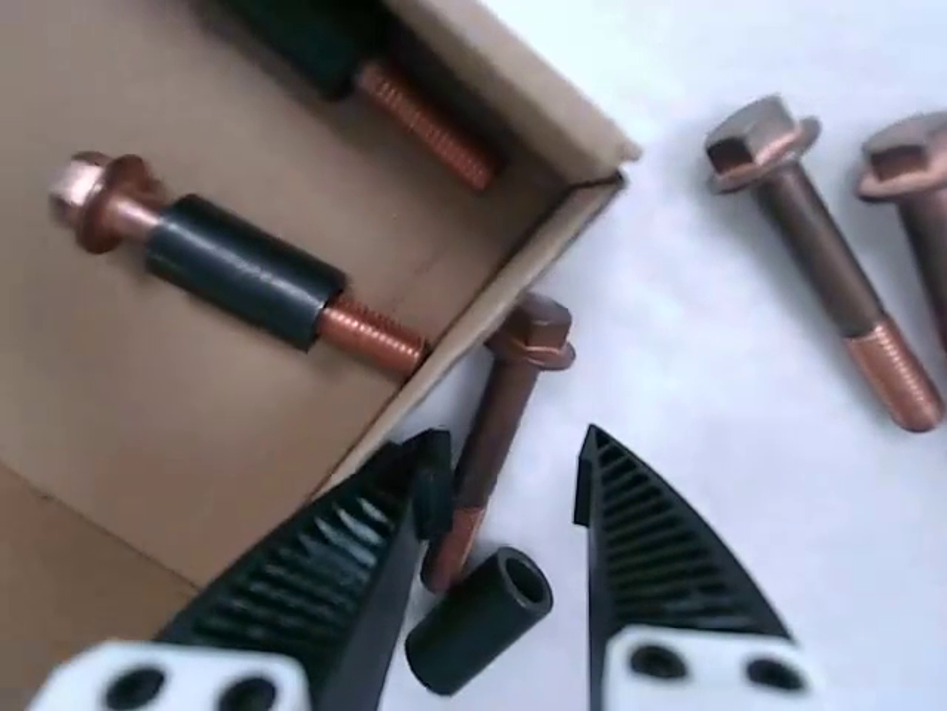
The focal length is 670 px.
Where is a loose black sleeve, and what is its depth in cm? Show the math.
Pixel: (481, 621)
Endpoints: (450, 590), (503, 652)
Size in the image = √((503 − 450)² + (652 − 590)²) = 82 px
Actual size ≈ 1.9 cm
Distance from the camera = focal length × actual size / size in the image = 670 × 1.9 / 82 = 15.5 cm
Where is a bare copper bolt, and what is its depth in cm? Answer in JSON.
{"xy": [496, 409], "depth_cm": 14.7}
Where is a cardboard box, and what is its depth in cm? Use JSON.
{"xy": [150, 415], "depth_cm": 16.7}
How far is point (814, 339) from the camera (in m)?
0.140
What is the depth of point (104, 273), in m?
0.157
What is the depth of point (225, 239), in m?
0.141
